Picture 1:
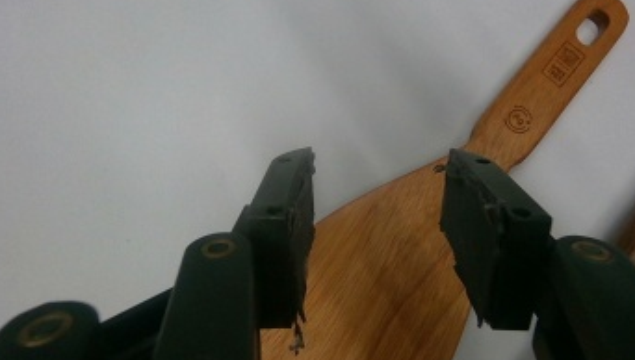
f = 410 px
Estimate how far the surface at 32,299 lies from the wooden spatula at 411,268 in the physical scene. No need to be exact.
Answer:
14 centimetres
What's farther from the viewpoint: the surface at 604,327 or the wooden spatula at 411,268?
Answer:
the wooden spatula at 411,268
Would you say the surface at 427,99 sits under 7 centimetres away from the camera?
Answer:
no
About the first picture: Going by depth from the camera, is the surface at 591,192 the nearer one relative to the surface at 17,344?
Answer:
no
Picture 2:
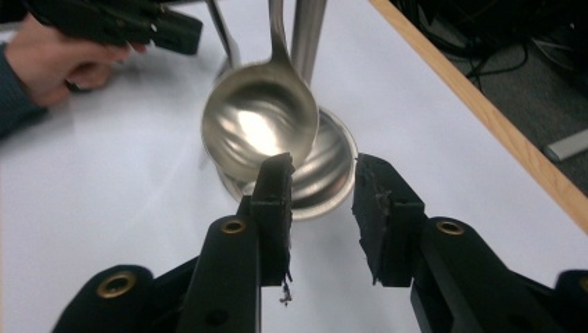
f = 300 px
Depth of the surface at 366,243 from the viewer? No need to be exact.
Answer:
9 centimetres
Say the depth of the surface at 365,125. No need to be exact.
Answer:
35 centimetres
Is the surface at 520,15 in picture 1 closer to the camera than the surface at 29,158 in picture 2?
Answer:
yes
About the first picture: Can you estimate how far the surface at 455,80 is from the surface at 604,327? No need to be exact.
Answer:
14 centimetres
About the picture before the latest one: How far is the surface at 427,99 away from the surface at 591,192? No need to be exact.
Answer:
8 centimetres
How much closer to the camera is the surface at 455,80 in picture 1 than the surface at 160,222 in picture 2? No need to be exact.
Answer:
10 centimetres
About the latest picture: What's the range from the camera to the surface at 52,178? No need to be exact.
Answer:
28 centimetres
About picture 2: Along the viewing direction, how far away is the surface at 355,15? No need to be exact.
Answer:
45 centimetres
